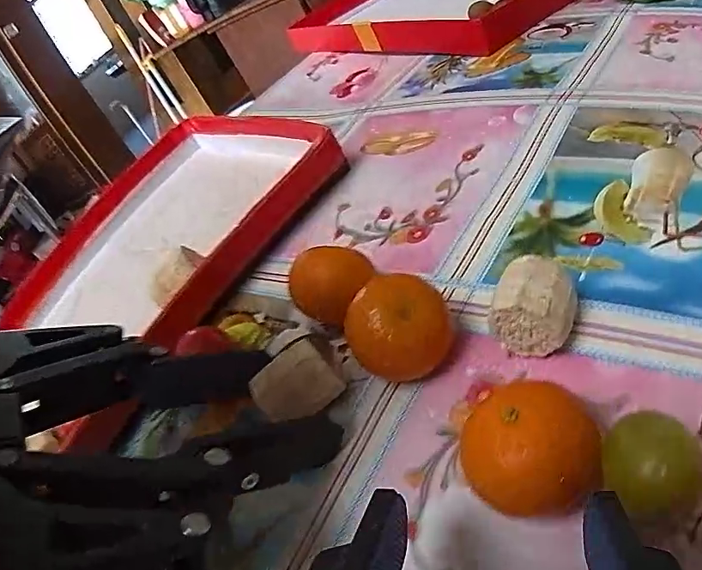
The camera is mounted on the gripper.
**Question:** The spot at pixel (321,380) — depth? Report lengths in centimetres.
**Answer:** 17.9

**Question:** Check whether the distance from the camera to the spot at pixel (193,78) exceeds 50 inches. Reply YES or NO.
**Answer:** YES

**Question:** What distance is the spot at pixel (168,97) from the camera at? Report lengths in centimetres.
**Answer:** 204.9

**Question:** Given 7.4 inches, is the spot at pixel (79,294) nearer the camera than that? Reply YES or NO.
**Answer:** NO

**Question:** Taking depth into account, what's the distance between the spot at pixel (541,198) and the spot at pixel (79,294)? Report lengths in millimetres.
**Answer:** 329

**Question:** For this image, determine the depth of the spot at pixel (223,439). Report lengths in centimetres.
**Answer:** 14.5

